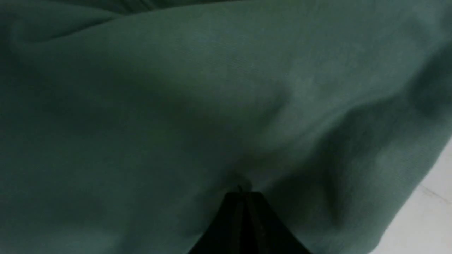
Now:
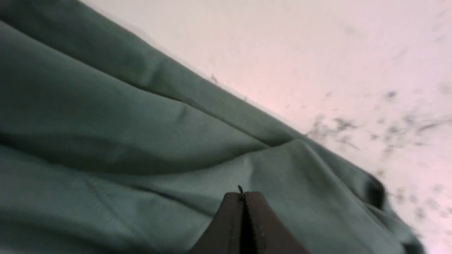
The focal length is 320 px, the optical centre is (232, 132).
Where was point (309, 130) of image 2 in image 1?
out of view
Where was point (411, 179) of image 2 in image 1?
out of view
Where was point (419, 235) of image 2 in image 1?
out of view
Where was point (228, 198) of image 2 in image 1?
on the gripper
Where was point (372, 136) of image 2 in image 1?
out of view
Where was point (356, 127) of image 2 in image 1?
out of view
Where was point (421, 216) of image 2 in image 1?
out of view
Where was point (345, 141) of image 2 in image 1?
out of view
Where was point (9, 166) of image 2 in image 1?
out of view
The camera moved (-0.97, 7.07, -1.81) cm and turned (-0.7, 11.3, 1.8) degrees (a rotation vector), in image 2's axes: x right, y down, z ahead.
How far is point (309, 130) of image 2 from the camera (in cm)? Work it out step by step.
Match in image 1: out of view, so can't triangulate
Depth: about 17.5 cm
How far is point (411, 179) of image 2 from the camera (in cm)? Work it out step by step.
Match in image 1: out of view, so can't triangulate
Depth: about 17.0 cm
